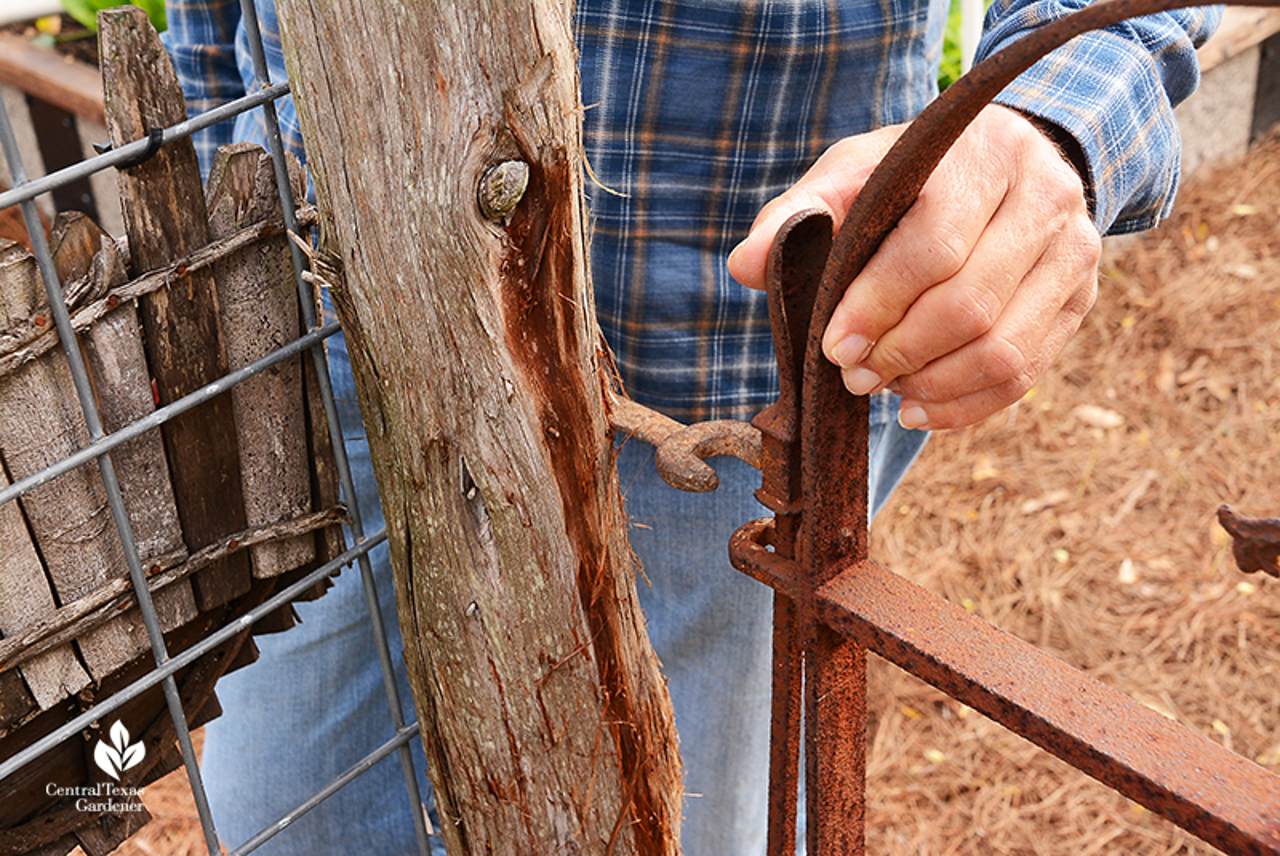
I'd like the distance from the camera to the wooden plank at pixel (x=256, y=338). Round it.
79 centimeters.
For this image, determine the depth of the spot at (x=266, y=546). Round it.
83 centimeters.
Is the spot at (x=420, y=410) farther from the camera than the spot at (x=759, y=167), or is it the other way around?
The spot at (x=759, y=167).
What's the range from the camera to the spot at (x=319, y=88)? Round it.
70 centimeters.
